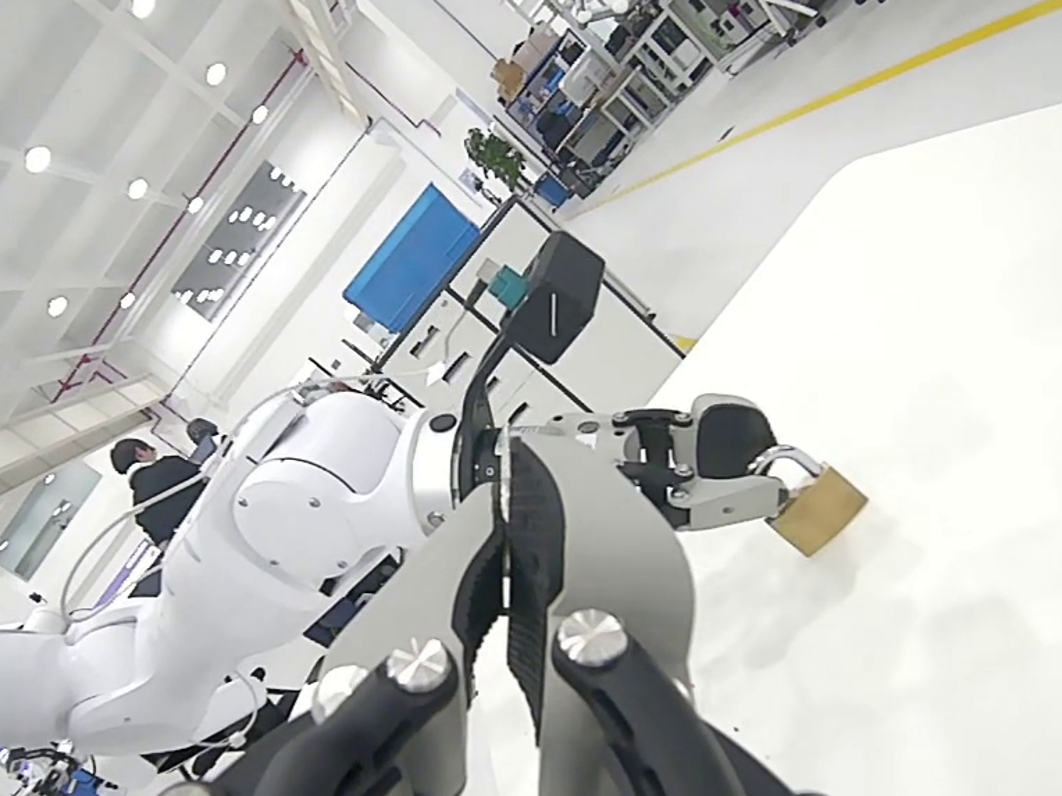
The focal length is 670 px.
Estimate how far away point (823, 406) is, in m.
0.431
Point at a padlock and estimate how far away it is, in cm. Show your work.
Location: (818, 507)
Endpoints: (773, 525), (826, 465)
Apparent size = √((826 - 773)² + (525 - 465)²) = 80 px
Physical size ≈ 4.1 cm
Depth = focal length · physical size / apparent size = 670 · 4.1 / 80 = 34.3 cm
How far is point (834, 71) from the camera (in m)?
3.223
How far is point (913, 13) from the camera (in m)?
2.854
